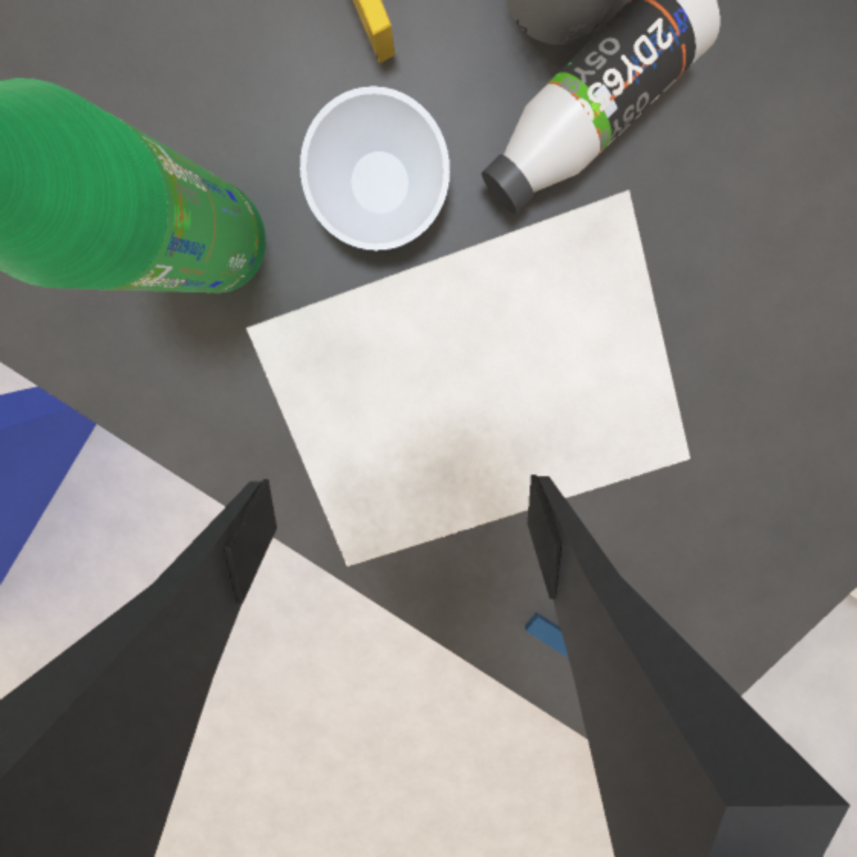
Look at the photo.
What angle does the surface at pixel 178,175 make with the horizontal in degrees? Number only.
90
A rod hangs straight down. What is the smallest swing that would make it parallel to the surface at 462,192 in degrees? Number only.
90
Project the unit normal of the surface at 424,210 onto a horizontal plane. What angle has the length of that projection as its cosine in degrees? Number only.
33
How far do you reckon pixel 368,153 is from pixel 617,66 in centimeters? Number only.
14.2
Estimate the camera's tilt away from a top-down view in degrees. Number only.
14
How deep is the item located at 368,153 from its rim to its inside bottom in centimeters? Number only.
2.9
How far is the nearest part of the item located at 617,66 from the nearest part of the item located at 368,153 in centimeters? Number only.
2.0
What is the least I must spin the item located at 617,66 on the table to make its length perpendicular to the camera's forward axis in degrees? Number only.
43
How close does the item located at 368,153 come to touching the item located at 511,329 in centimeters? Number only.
1.4
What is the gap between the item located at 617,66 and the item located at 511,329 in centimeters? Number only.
1.0
